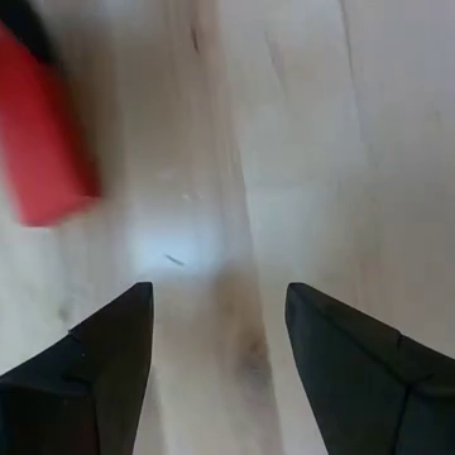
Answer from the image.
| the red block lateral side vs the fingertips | left |
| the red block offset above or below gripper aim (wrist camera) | 5.4 centimetres up |
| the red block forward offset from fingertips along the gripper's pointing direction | 5.7 centimetres |
